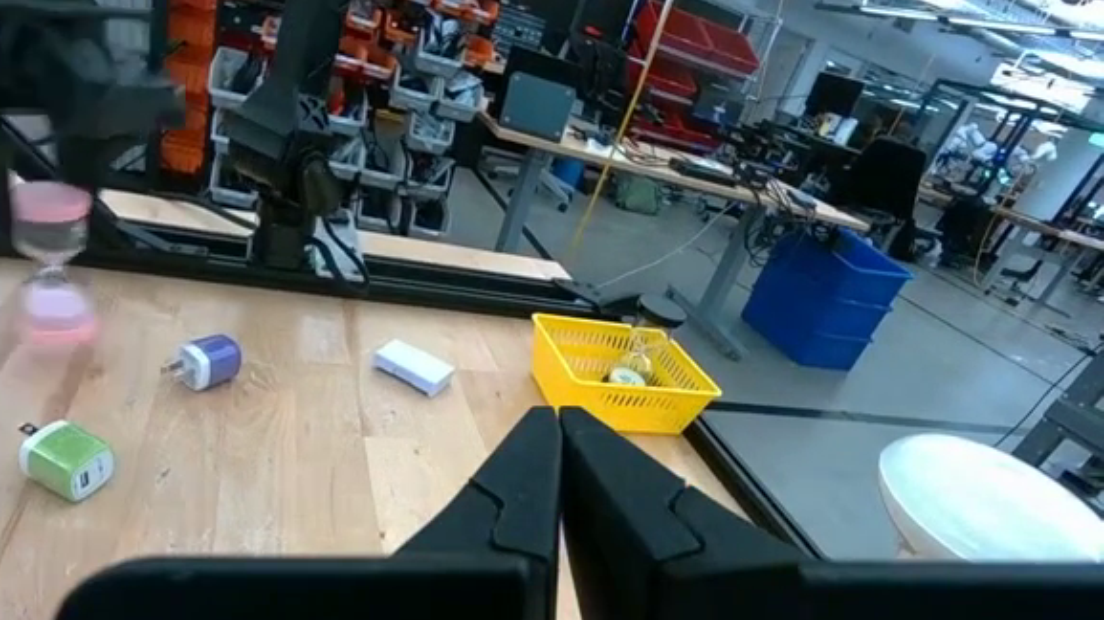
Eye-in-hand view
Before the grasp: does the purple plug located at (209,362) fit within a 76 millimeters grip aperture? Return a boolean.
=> true
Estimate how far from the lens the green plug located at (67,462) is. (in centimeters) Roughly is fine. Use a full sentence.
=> The camera is separated from the green plug located at (67,462) by 33 centimeters.
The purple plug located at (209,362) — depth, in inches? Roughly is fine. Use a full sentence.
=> Looking through the camera, the purple plug located at (209,362) is about 17 inches away.
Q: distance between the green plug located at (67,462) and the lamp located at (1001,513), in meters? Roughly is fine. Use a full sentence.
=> The real-world distance between the green plug located at (67,462) and the lamp located at (1001,513) is approximately 0.45 meters.
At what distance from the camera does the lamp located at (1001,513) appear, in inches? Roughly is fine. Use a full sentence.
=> The camera sees the lamp located at (1001,513) at a depth of 10 inches.
